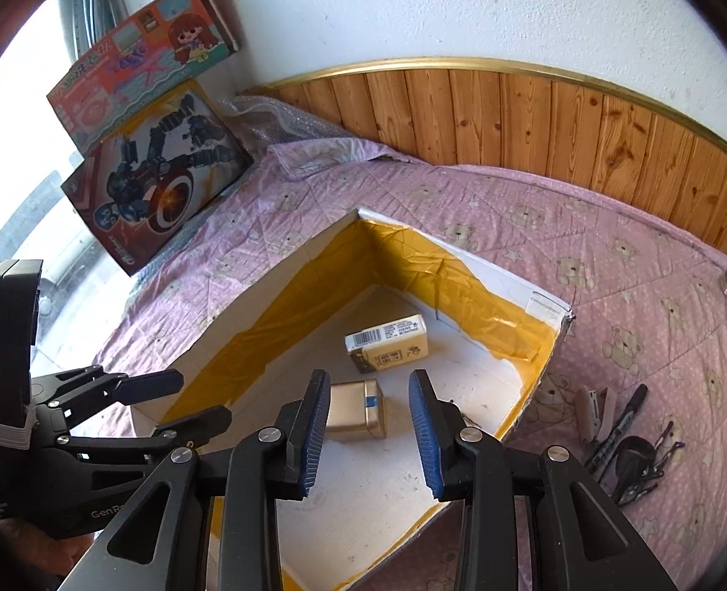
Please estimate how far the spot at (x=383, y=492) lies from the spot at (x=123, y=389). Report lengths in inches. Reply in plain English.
The spot at (x=383, y=492) and the spot at (x=123, y=389) sit about 8.9 inches from each other.
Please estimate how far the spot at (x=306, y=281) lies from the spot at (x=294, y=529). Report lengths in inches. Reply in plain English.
The spot at (x=306, y=281) and the spot at (x=294, y=529) sit about 9.8 inches from each other.
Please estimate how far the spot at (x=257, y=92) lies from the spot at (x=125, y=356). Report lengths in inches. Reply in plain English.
The spot at (x=257, y=92) and the spot at (x=125, y=356) sit about 29.2 inches from each other.
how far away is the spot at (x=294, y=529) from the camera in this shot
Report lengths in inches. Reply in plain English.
From where the picture was taken, the spot at (x=294, y=529) is about 8.3 inches away.
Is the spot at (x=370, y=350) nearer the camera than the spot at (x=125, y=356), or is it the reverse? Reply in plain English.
Comparing the spot at (x=370, y=350) and the spot at (x=125, y=356), the smaller distance from the camera belongs to the spot at (x=370, y=350).
